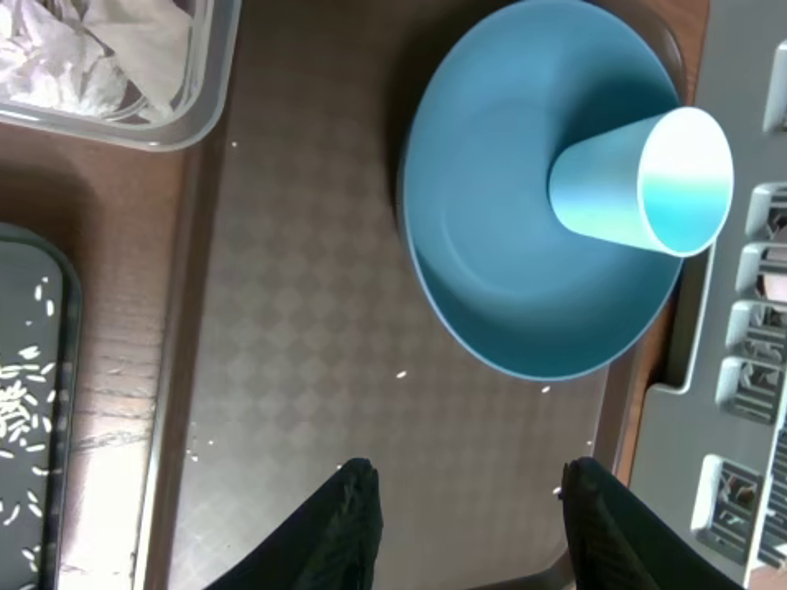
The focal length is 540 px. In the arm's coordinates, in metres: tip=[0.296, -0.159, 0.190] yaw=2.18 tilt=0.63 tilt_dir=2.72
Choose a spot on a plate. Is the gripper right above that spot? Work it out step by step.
Plate: at (549, 295)
Spot straight below the gripper: (251, 315)
Error right in the picture ≈ 0.179 m
Error up in the picture ≈ -0.002 m
Picture right, in the arm's axes = (cos(yaw), sin(yaw)) = (cos(2.18), sin(2.18)) = (-0.572, 0.820)
Picture up, in the arm's axes = (-sin(yaw), cos(yaw)) = (-0.820, -0.572)
Move = error right * picture right + error up * picture up = 0.179 * (-0.572, 0.820) + (-0.002) * (-0.820, -0.572) = (-0.101, 0.148) m
Target = tip + move = (0.296, -0.159) + (-0.101, 0.148) = (0.195, -0.011) m
Distance to move = sqrt((-0.101)^2 + 0.148^2) = 0.179 m
Lined up (within 0.02 m)? 0.179 >= 0.02, so no
